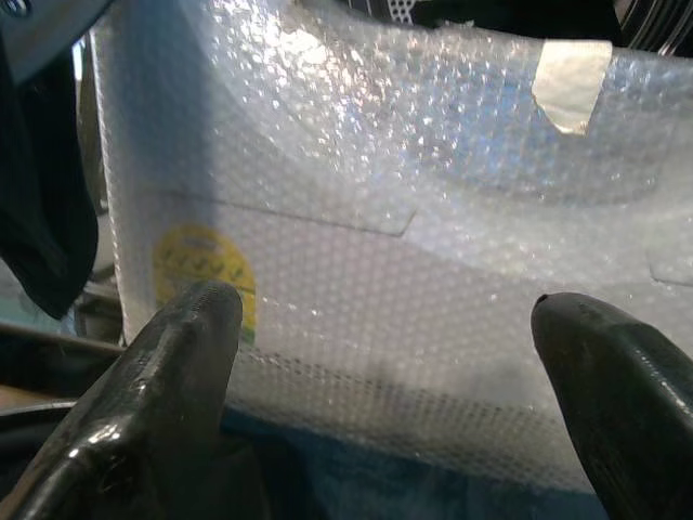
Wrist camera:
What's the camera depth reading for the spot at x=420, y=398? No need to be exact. 0.30 m from the camera.
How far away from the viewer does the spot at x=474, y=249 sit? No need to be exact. About 0.26 m from the camera.
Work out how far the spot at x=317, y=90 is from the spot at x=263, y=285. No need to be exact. Straight line: 0.13 m.
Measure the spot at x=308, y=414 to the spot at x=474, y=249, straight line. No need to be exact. I get 0.18 m.
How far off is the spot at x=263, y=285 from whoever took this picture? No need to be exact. It's about 0.29 m away.
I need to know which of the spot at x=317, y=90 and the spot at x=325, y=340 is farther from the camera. The spot at x=325, y=340 is farther.
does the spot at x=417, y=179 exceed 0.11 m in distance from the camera Yep.
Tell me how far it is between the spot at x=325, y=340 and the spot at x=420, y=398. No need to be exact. roughly 0.08 m
